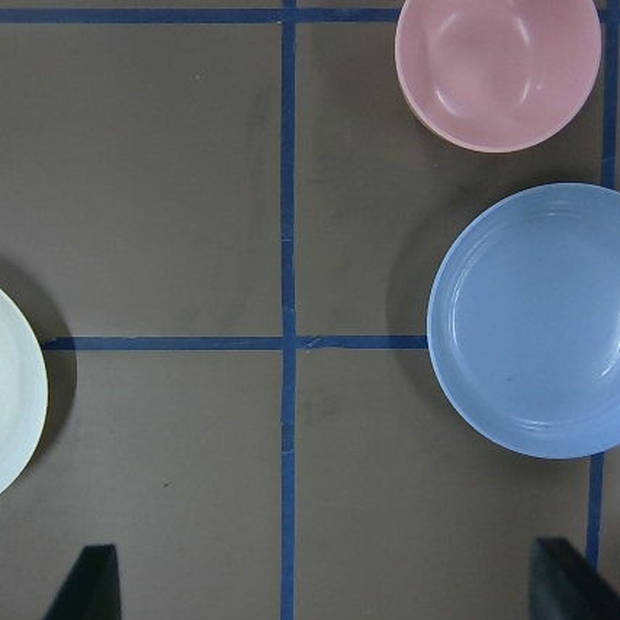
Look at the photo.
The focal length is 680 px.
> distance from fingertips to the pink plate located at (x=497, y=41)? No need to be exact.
17 in
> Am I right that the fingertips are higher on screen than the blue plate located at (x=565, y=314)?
no
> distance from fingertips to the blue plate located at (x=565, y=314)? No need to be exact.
16 in
